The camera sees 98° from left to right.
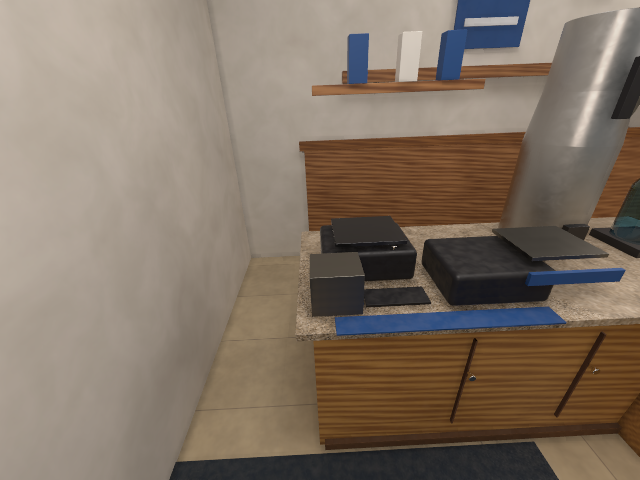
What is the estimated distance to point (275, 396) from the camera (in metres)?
1.940

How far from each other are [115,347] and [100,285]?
279mm

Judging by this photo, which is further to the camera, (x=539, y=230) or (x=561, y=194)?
(x=561, y=194)

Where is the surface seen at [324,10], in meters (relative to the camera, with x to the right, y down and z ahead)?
(0.041, -2.067, 2.509)

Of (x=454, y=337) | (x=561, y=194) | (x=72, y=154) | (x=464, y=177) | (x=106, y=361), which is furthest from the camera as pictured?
(x=464, y=177)

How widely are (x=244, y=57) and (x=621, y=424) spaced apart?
3.892 metres

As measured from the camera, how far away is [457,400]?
4.859 ft

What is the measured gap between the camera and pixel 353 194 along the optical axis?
10.631 feet

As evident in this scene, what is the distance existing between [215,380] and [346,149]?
2462 mm

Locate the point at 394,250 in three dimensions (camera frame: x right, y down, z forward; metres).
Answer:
(0.372, 0.052, 1.390)

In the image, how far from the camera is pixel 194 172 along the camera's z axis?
6.673 feet

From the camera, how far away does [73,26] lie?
3.403 feet

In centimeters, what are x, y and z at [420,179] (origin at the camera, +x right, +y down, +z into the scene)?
(114.9, -69.2, 318.5)

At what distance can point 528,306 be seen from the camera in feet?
4.116

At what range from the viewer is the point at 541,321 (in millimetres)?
1155

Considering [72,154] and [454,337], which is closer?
[72,154]

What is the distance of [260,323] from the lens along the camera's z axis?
8.457 feet

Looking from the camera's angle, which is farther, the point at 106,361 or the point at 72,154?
the point at 106,361

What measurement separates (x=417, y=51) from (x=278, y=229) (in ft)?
7.970

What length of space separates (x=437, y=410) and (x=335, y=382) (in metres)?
0.629

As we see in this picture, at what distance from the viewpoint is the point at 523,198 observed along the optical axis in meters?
1.672

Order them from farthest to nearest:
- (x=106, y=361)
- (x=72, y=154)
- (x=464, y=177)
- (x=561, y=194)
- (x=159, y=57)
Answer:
(x=464, y=177) > (x=159, y=57) > (x=561, y=194) > (x=106, y=361) > (x=72, y=154)

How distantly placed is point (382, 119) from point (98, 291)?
9.227ft
